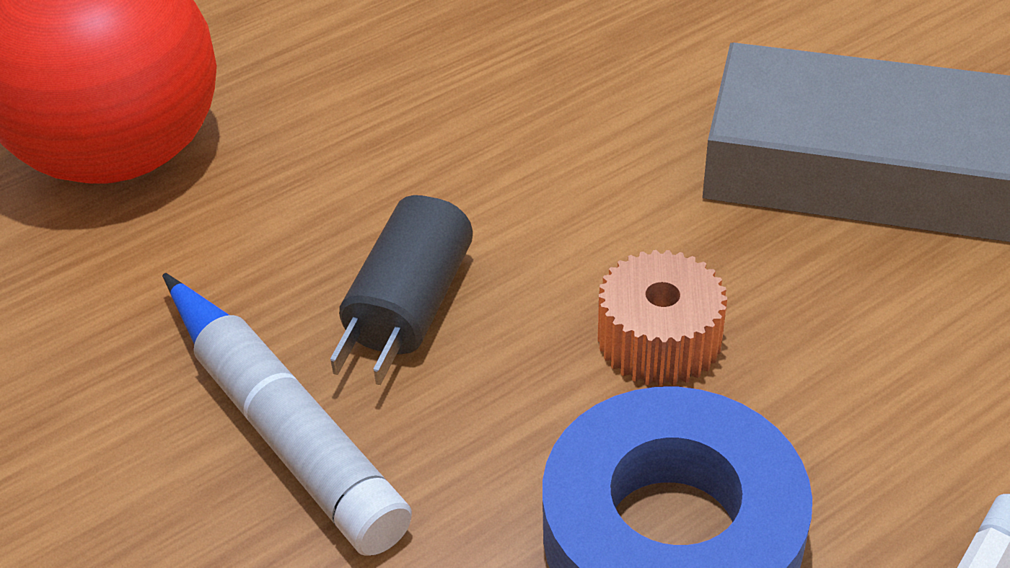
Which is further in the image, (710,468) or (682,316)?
(682,316)

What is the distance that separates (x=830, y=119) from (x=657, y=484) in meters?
0.134

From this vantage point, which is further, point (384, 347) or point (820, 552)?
point (384, 347)

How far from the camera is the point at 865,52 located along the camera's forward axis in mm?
485

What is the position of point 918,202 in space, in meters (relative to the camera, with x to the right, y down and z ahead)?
(0.125, -0.024, 0.413)

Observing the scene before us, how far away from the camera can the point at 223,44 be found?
501 millimetres

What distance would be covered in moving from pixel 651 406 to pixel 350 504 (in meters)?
0.080

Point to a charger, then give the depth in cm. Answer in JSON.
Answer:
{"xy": [403, 280], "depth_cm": 38.2}

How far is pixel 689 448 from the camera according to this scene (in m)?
0.346

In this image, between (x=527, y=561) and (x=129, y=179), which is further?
(x=129, y=179)

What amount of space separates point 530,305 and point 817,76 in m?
0.120

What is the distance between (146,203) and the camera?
44.1 cm

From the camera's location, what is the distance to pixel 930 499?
35.2 cm

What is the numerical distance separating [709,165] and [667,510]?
12.0 cm

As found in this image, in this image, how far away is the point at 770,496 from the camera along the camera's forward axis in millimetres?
331

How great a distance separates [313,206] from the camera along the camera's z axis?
0.438 meters

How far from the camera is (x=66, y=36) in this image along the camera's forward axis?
398mm

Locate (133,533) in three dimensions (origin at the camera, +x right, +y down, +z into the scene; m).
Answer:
(-0.095, 0.064, 0.352)
